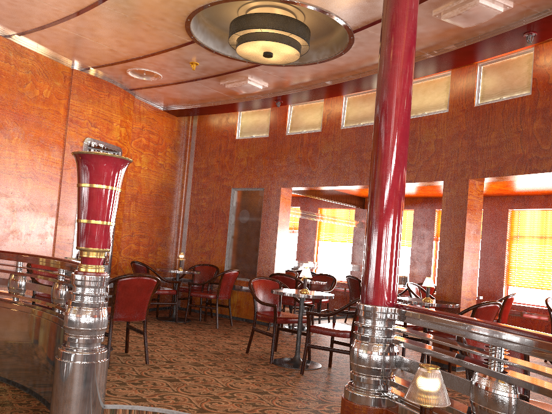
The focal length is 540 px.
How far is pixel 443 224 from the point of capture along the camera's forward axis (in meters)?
6.09

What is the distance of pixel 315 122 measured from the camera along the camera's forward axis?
25.8 ft

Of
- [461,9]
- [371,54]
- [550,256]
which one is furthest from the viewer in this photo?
[550,256]

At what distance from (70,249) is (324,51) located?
3.90 metres

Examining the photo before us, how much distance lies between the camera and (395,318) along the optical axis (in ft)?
9.77

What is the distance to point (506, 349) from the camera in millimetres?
2305

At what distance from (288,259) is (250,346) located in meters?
2.90

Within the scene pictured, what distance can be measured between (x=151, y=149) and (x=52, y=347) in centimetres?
425

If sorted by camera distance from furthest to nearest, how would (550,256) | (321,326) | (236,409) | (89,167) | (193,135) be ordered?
(193,135) > (550,256) > (321,326) > (236,409) > (89,167)

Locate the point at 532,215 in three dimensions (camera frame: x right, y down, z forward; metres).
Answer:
(3.81, 0.13, 8.15)

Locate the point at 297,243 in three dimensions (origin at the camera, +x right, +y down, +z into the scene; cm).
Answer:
(34, 59, 866)

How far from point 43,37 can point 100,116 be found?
140cm

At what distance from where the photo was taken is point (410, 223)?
31.7 ft

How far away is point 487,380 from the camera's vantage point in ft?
7.58

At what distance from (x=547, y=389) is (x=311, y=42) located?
4735 mm

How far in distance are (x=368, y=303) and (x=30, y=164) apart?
4784 millimetres

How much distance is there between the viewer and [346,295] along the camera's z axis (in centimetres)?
986

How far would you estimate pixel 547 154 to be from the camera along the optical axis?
16.9 feet

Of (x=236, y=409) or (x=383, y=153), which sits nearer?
(x=383, y=153)

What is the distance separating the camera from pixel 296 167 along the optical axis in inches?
313

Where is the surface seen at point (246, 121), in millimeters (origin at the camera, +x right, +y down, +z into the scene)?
(-470, -1356, 8711)

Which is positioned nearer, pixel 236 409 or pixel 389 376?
pixel 389 376

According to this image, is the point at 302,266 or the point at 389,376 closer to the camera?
the point at 389,376
